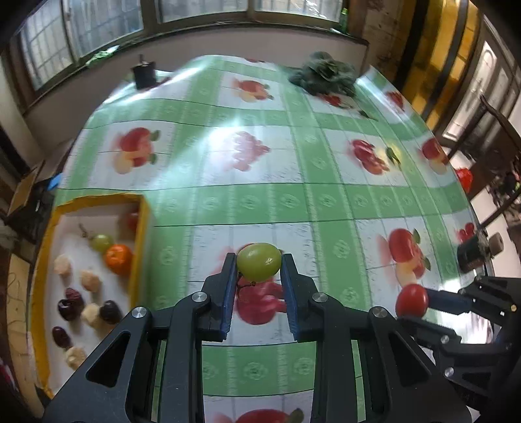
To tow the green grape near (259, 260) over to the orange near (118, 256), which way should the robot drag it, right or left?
left

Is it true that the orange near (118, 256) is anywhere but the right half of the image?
yes

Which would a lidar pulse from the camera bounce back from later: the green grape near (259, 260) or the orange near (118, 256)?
the orange

